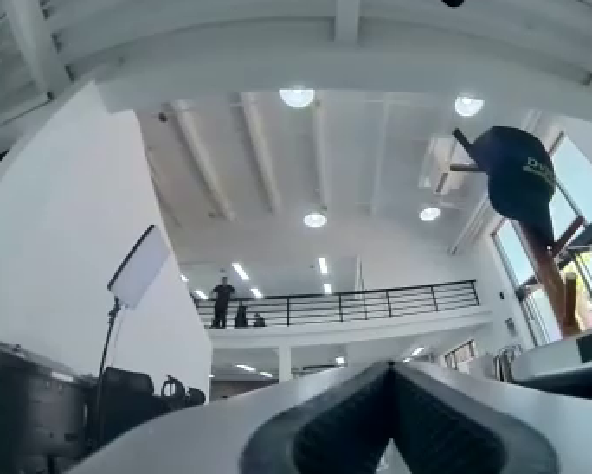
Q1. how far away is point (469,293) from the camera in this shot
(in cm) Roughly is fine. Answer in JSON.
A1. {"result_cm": 601}

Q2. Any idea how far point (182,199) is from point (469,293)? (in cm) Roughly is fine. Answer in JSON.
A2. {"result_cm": 820}

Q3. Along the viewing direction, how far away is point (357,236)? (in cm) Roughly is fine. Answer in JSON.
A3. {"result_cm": 698}

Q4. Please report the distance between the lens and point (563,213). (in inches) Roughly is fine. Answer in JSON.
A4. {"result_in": 131}

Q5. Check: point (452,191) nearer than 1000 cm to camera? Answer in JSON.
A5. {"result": true}

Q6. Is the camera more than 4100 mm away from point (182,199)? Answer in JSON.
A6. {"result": true}

